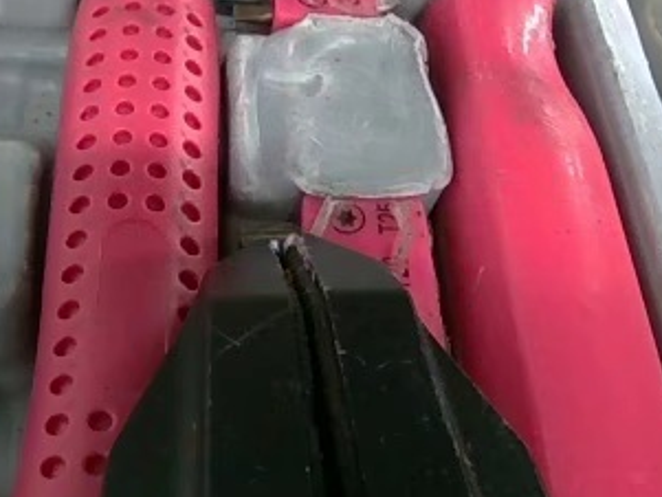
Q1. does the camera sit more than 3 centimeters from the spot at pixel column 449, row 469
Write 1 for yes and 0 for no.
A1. 1

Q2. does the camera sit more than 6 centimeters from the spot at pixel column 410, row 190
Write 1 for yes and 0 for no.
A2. 1

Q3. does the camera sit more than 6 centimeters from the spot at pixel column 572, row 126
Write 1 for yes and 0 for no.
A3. 1

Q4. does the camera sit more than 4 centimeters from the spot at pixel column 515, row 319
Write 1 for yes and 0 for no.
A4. 1

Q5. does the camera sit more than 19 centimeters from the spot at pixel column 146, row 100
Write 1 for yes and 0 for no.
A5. 0

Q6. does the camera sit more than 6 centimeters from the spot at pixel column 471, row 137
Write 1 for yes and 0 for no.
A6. 1

